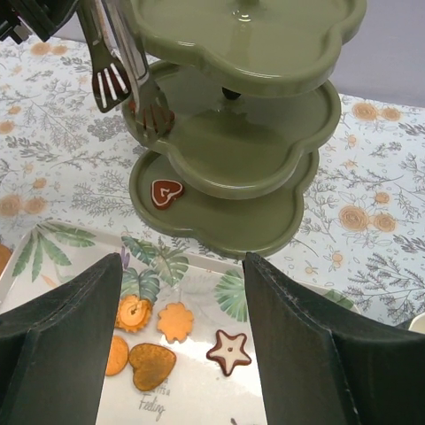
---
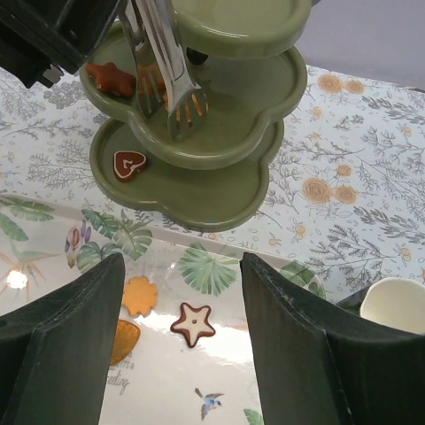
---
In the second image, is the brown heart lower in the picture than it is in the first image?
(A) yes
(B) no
B
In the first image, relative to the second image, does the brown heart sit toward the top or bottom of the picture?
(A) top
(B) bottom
B
